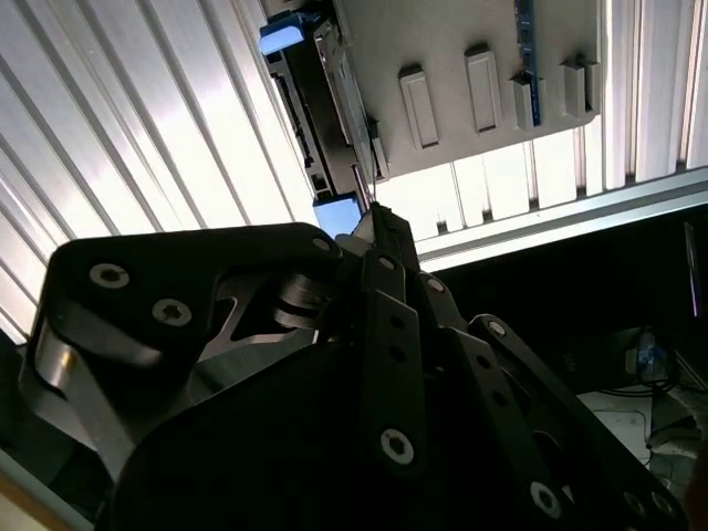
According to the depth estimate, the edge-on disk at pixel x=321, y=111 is 18.1 cm from the camera.
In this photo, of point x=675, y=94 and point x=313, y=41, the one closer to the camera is point x=313, y=41.
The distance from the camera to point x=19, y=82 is 31.5 cm.
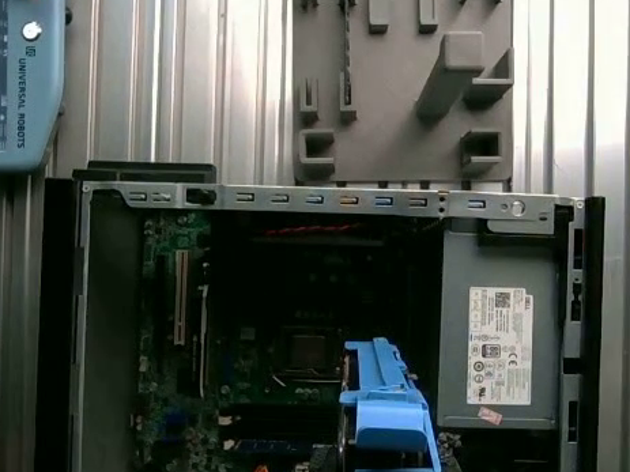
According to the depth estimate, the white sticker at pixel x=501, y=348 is 34.6 cm from the camera.
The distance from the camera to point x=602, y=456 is 48.6 cm.
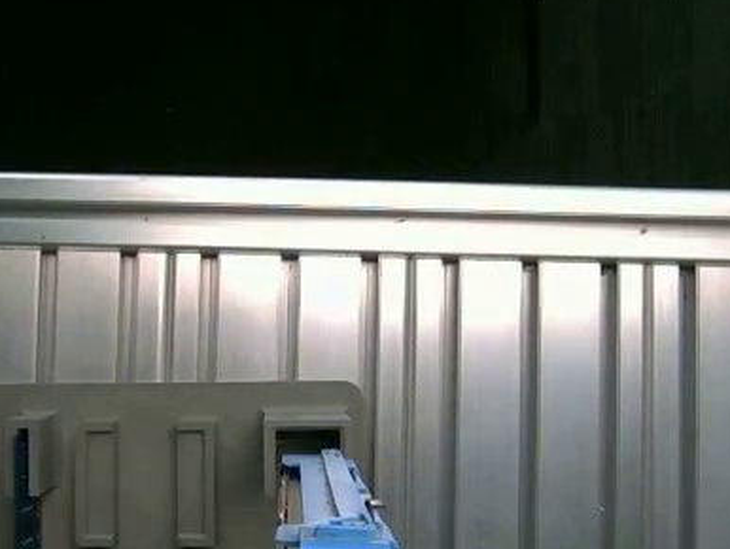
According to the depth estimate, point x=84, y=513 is 33.1 cm from the camera.
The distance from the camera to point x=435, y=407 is 37.1 cm.
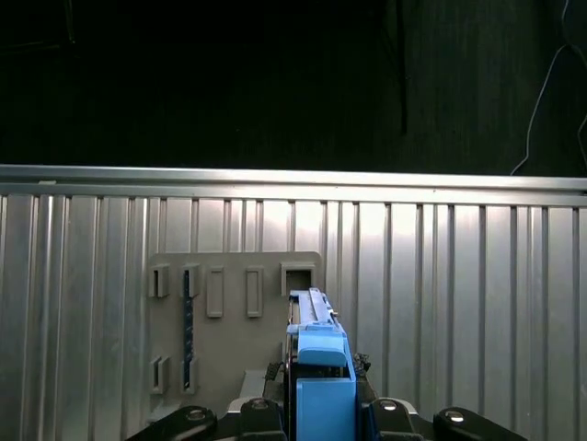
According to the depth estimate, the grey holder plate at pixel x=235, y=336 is 43.3 cm from the camera.
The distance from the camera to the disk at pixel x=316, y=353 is 13.0 cm.
